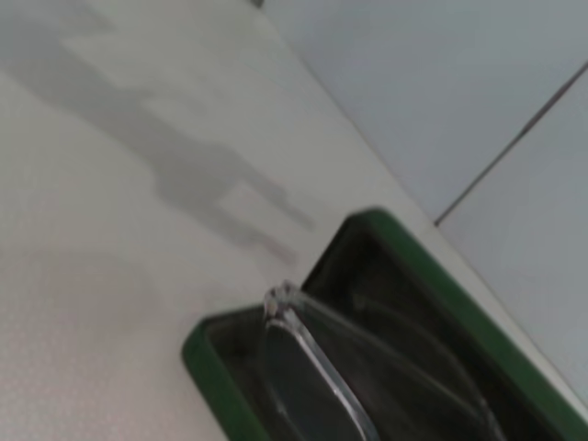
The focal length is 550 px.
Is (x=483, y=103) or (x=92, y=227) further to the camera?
(x=483, y=103)

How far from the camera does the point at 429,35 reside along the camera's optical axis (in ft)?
1.69

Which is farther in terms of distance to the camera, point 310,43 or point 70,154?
point 310,43

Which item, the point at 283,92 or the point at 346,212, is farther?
the point at 283,92

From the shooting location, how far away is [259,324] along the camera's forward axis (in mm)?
228

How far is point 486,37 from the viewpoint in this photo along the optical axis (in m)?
0.47

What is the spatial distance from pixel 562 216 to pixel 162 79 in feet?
1.01

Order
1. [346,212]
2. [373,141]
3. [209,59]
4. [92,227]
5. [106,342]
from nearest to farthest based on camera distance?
[106,342] < [92,227] < [346,212] < [209,59] < [373,141]

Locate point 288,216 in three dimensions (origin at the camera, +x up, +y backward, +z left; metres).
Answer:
(0.004, -0.355, 0.008)

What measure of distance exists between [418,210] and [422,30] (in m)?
0.17

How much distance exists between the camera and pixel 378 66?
1.823 ft

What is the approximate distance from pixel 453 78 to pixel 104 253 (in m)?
0.37

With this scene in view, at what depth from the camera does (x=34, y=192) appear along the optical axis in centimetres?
23.6

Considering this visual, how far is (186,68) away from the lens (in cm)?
43.5

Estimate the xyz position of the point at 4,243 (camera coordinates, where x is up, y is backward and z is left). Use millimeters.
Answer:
(-8, -206, 109)

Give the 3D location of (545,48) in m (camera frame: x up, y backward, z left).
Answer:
(0.135, -0.435, -0.190)

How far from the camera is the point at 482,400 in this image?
20.1 centimetres

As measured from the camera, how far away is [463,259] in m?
0.48

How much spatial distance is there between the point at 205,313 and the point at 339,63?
0.42 m

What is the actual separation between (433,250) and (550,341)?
0.11 m

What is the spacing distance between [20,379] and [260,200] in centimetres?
19.7

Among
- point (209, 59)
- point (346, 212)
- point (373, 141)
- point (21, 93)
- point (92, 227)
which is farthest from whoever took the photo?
point (373, 141)

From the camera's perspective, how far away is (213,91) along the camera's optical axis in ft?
1.42
